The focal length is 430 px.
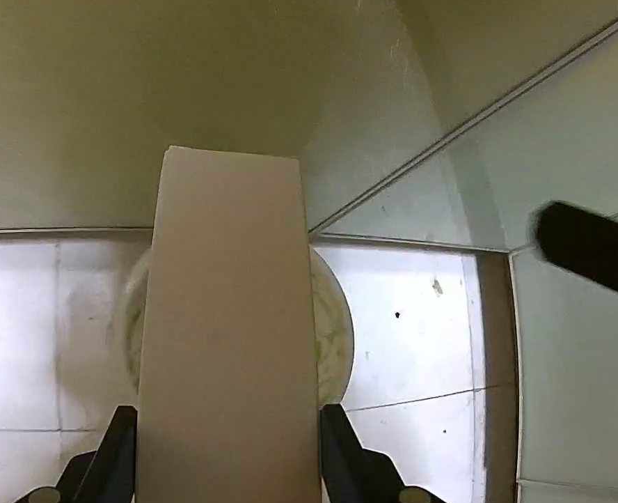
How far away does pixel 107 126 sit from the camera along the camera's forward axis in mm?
218

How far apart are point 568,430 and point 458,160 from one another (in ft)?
1.457

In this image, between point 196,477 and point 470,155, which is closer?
point 196,477

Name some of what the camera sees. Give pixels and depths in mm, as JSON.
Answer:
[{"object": "tall white carton", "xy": [231, 390], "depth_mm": 113}, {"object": "white bin", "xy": [337, 333], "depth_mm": 340}]

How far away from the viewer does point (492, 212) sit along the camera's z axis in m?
0.435

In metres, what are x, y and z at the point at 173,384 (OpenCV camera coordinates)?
(-0.037, 0.037, 0.109)

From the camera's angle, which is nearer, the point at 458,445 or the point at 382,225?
the point at 382,225

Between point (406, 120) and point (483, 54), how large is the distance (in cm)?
7.3

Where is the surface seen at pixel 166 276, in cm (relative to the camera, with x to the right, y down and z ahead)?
(-4.3, 0.7, 12.4)

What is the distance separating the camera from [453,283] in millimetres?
654

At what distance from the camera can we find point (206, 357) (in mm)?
116

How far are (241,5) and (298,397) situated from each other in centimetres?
14.5

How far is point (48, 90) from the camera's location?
0.561ft

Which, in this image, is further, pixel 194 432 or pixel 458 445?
pixel 458 445

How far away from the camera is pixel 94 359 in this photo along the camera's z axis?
0.407 meters

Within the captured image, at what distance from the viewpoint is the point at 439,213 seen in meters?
0.440

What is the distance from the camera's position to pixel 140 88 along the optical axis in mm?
191

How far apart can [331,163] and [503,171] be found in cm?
14.9
